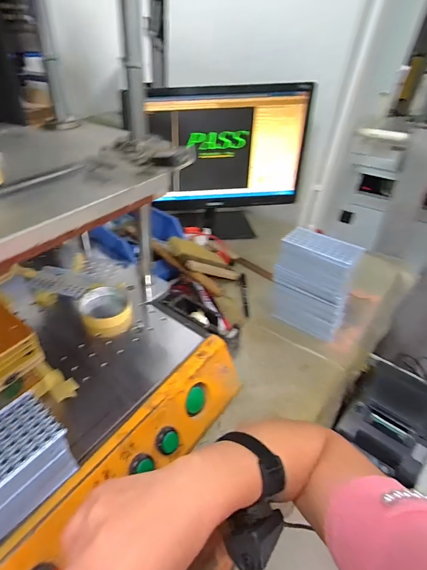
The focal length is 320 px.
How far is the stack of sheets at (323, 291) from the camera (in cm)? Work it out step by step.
Endpoints: (326, 235), (297, 329)
Actual span ≈ 17.5 cm
Span in pixels = √((326 − 297)² + (329 − 235)²) = 98 px
Depth = focal length × actual span ÷ span in pixels = 320 × 17.5 ÷ 98 = 57.1 cm
